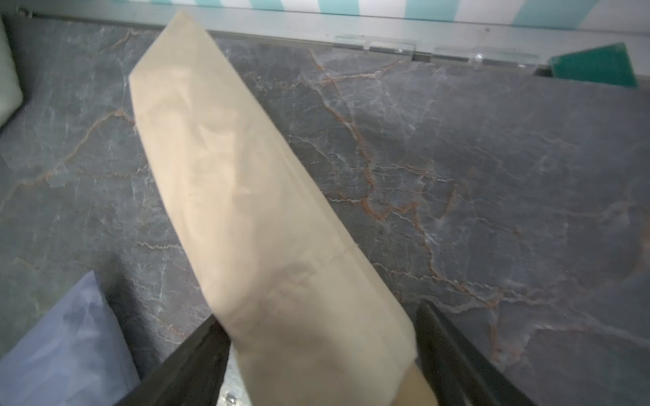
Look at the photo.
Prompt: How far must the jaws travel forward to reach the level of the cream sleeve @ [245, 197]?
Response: 1.0 cm

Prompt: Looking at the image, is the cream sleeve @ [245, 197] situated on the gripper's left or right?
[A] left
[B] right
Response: A

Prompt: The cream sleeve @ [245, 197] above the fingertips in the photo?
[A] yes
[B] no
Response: A

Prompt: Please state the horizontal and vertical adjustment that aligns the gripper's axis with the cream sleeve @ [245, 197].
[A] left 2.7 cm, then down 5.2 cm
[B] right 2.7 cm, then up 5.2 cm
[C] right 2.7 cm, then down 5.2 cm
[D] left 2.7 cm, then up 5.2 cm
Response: D

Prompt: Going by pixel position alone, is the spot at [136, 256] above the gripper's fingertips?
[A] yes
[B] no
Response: A

